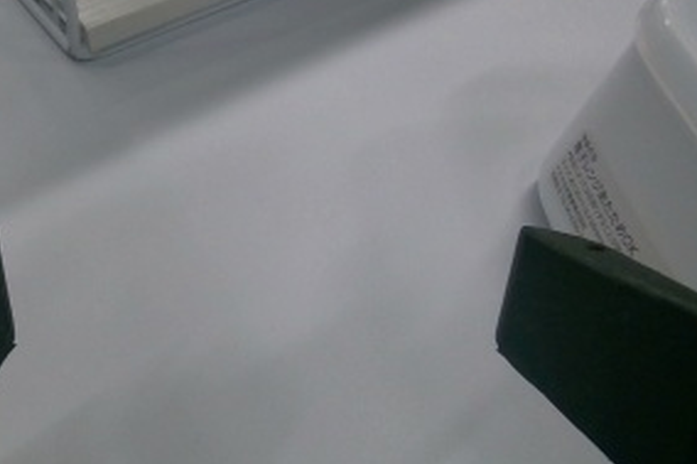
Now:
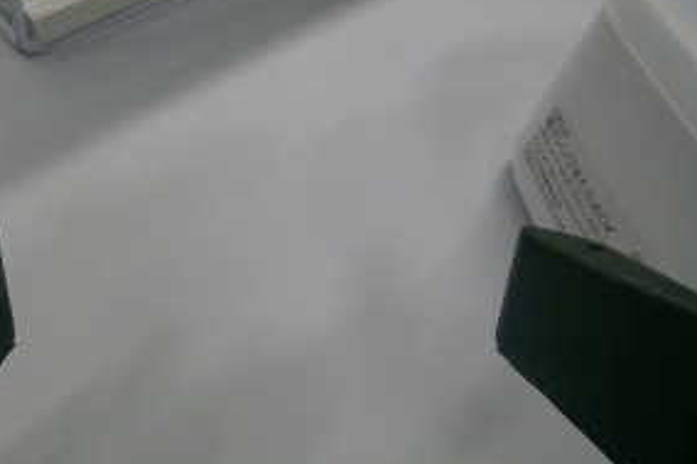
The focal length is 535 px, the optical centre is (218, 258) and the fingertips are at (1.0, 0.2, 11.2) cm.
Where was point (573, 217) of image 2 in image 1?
[597, 236]
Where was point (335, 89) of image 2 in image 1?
[370, 107]
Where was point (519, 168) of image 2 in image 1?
[545, 189]
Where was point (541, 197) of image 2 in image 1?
[566, 217]
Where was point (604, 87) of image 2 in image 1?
[634, 116]
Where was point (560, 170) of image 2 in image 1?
[587, 193]
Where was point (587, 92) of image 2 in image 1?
[616, 120]
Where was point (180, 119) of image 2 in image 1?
[221, 129]
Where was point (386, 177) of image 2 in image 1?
[415, 194]
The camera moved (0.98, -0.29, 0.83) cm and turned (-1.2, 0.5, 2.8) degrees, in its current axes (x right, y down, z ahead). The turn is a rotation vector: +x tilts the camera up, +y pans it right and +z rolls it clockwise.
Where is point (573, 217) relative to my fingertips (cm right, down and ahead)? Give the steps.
In image 1: (597, 236)
Lens distortion: small
Without the rotation = (597, 236) rotated by (1.2, -0.5, -2.8) degrees = (589, 207)
Shift in x = 589 - 573 = 16 px
Pixels from centre = 589 - 218 = 371 px
Depth = (focal length * move right - pixels from centre * move ahead) / shift = (535 * 0.98 - 371 * 0.83) / 16 = (524.3 - 307.93) / 16 = 216.37 / 16 = 13.5 cm
Right of the camera = (x - centre x) * depth / focal length = (573 - 218) * 13.5 / 535 = 9.0 cm
Down from the camera = (y - centre y) * depth / focal length = (217 - 258) * 13.5 / 535 = -1.0 cm
Offset = (right, down, depth) - fingertips = (9.0, -1.0, 13.5) - (1.0, 0.2, 11.2) = (8.0, -1.2, 2.3) cm
Would the fingertips close on that exact spot? no
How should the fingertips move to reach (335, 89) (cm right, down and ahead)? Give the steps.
In image 1: (370, 107)
Lens distortion: small
Without the rotation = (370, 107) rotated by (1.2, -0.5, -2.8) degrees = (358, 88)
Shift in x = 358 - 335 = 23 px
Pixels from centre = 358 - 218 = 140 px
Depth = (focal length * move right - pixels from centre * move ahead) / shift = (535 * 0.98 - 140 * 0.83) / 23 = (524.3 - 116.2) / 23 = 408.1 / 23 = 17.7 cm
Right of the camera = (x - centre x) * depth / focal length = (335 - 218) * 17.7 / 535 = 3.9 cm
Down from the camera = (y - centre y) * depth / focal length = (89 - 258) * 17.7 / 535 = -5.6 cm
Offset = (right, down, depth) - fingertips = (3.9, -5.6, 17.7) - (1.0, 0.2, 11.2) = (2.9, -5.8, 6.5) cm
Would the fingertips close on that exact spot? no
